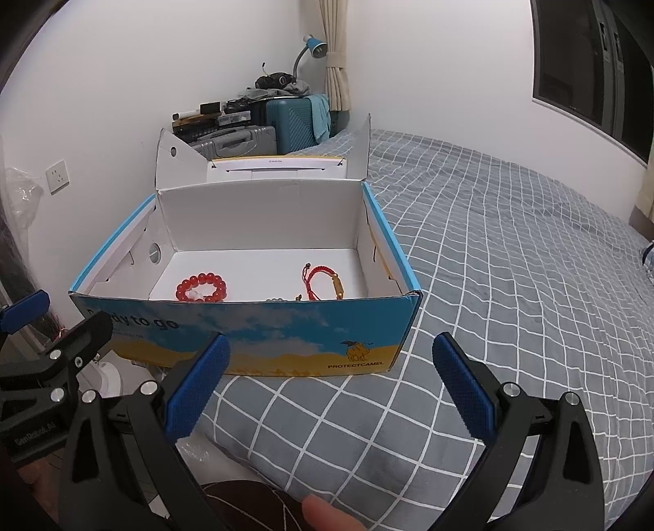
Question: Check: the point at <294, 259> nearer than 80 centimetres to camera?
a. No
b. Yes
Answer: b

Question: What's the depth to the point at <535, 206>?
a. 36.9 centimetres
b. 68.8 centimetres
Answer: b

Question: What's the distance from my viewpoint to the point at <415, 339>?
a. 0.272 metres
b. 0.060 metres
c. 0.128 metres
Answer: a

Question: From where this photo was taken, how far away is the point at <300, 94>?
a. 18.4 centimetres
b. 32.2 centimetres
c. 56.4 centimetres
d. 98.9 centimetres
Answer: d

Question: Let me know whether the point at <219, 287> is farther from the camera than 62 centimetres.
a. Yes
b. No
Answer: b

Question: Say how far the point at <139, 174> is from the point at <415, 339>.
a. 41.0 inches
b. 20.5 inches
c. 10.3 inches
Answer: a

